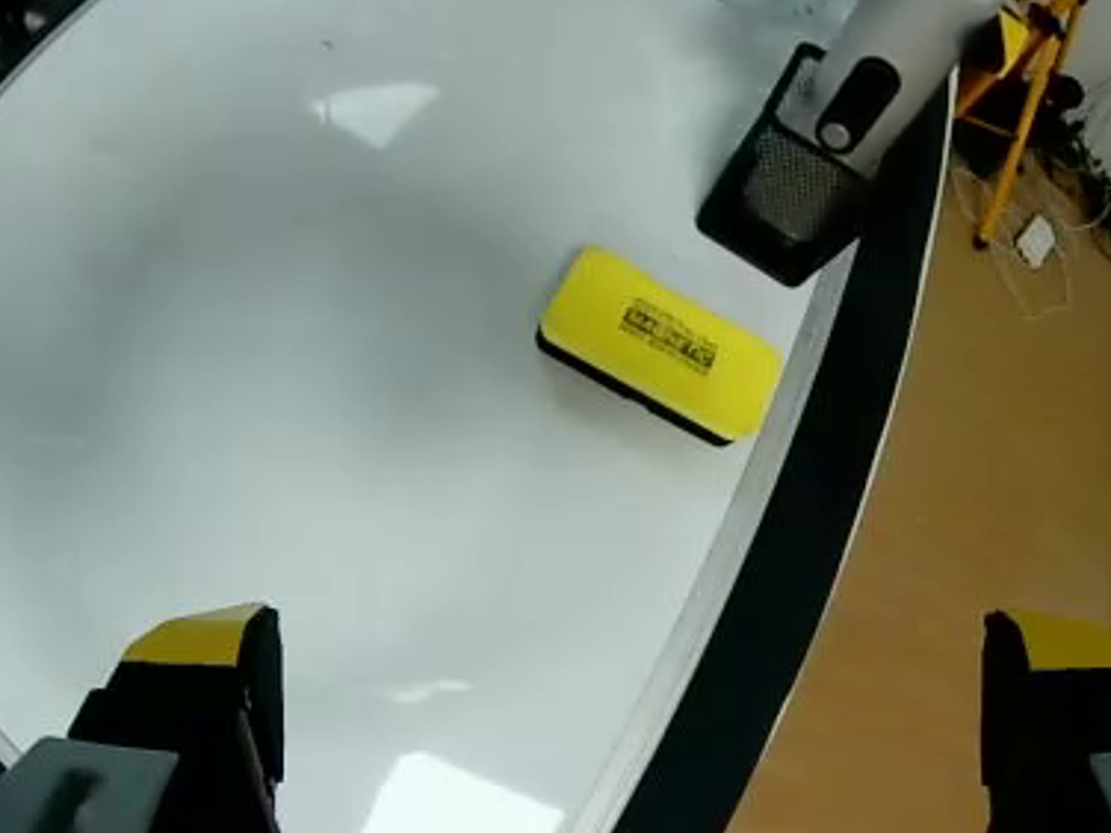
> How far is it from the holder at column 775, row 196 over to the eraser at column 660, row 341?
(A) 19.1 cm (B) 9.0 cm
B
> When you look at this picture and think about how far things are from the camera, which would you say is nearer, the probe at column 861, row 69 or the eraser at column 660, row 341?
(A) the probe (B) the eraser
A
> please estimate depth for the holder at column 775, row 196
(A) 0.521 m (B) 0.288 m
B
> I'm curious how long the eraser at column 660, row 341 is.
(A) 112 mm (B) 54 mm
A
